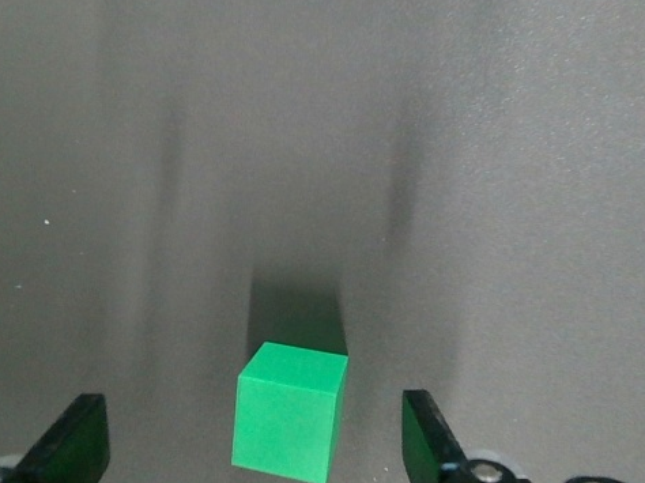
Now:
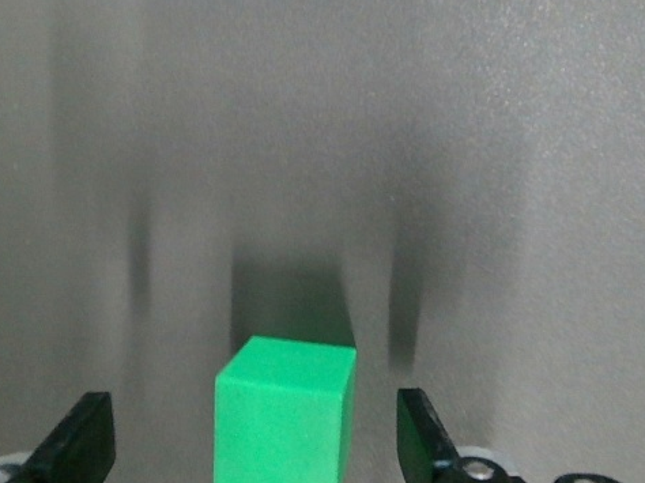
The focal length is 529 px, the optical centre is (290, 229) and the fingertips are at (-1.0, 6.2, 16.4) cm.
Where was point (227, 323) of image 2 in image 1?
[245, 330]
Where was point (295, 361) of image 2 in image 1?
[300, 364]
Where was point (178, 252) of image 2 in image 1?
[207, 270]
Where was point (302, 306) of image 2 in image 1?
[306, 320]
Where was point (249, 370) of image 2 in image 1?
[264, 370]
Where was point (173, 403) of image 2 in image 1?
[196, 393]
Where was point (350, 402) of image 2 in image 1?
[341, 398]
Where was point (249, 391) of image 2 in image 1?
[263, 387]
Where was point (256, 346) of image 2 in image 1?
[269, 350]
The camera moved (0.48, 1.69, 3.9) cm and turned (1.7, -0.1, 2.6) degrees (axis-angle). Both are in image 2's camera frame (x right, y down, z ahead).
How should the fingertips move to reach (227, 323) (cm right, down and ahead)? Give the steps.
Same point in image 1: (245, 330)
Lens distortion: small
With the camera's turn undone = (245, 330) rotated by (-1.7, 0.1, -2.6) degrees = (251, 348)
Shift in y = 348 - 323 = 25 px
Pixels from centre = 348 - 229 = 119 px
Depth = (focal length * move down - pixels from centre * move ahead) / shift = (529 * 1.69 - 119 * 3.9) / 25 = (894.01 - 464.1) / 25 = 429.91 / 25 = 17.2 cm
Right of the camera = (x - centre x) * depth / focal length = (227 - 290) * 17.2 / 529 = -2.0 cm
Down from the camera = (y - centre y) * depth / focal length = (323 - 229) * 17.2 / 529 = 3.1 cm
From the fingertips = (right, down, depth) - fingertips = (-2.0, 3.1, 17.2) - (-1.0, 6.2, 16.4) = (-1.0, -3.1, 0.8) cm
Between the fingers? no
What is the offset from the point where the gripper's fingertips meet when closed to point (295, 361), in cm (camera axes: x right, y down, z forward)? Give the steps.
Same point in image 1: (300, 364)
Lens distortion: small
With the camera's turn undone = (300, 364) rotated by (-1.7, 0.1, -2.6) degrees = (308, 380)
Shift in y = 380 - 361 = 19 px
Pixels from centre = 380 - 229 = 151 px
Depth = (focal length * move down - pixels from centre * move ahead) / shift = (529 * 1.69 - 151 * 3.9) / 19 = (894.01 - 588.9) / 19 = 305.11 / 19 = 16.1 cm
Right of the camera = (x - centre x) * depth / focal length = (295 - 290) * 16.1 / 529 = 0.2 cm
Down from the camera = (y - centre y) * depth / focal length = (361 - 229) * 16.1 / 529 = 4.0 cm
From the fingertips = (right, down, depth) - fingertips = (0.2, 4.0, 16.1) - (-1.0, 6.2, 16.4) = (1.2, -2.2, -0.3) cm
Between the fingers? no
